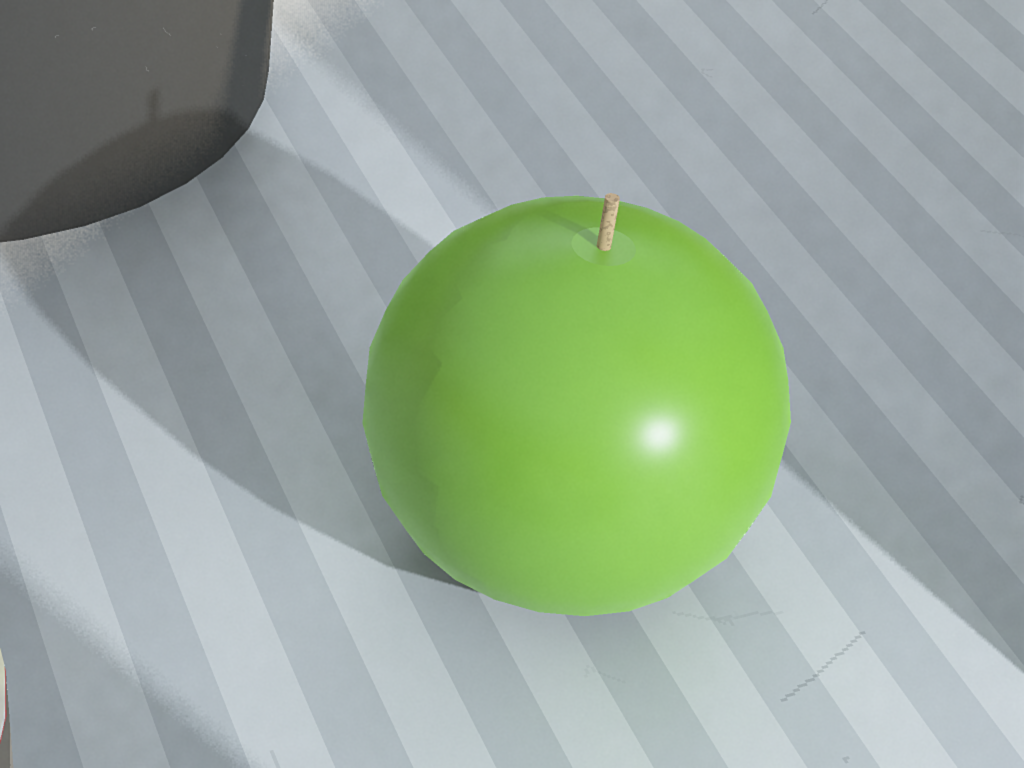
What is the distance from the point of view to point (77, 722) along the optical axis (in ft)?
1.090

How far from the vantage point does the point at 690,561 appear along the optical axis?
0.336 m

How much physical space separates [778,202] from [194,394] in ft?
0.527

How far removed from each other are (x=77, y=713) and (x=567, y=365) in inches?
4.09

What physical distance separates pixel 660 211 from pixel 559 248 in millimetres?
143

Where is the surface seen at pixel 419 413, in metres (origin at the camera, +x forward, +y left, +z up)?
(0.328, 0.016, -0.005)

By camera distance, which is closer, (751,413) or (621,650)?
(751,413)

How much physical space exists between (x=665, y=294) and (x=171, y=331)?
0.433 feet

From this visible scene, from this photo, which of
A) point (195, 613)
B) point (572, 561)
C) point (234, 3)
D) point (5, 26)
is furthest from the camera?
point (234, 3)

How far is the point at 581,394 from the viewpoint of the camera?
318 millimetres

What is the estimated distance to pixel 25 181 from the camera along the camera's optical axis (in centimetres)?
42.4

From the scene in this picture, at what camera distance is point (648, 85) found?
0.516 m

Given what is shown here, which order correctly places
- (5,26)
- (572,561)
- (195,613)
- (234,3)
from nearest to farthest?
(572,561) < (195,613) < (5,26) < (234,3)

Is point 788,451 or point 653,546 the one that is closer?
point 653,546

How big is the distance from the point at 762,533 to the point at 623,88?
0.167 meters

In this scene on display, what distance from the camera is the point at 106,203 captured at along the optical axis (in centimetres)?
44.1

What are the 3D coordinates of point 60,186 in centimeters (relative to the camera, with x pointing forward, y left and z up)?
(43.0, 10.0, 4.4)

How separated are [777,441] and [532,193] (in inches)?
5.84

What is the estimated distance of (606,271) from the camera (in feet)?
1.077

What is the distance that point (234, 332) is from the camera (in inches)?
16.44

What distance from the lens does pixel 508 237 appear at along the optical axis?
1.103ft

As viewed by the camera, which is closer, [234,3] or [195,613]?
[195,613]

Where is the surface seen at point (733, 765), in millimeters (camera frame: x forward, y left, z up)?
(341, -39, -67)
